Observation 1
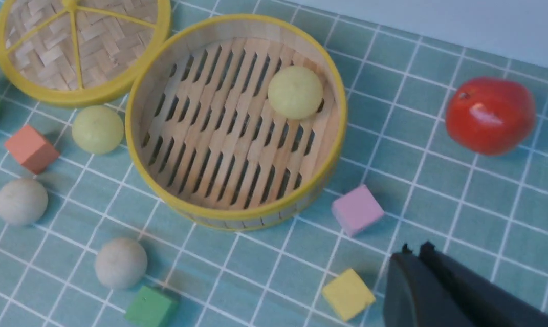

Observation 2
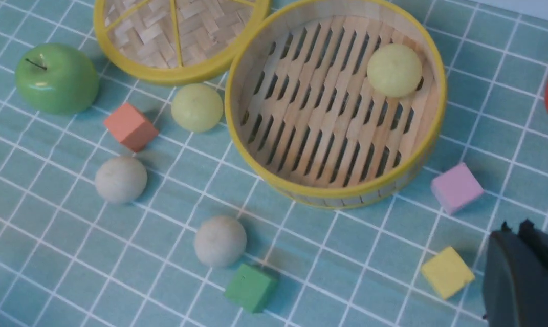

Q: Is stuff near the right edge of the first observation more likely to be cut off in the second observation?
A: yes
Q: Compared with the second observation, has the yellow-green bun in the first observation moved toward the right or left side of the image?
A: left
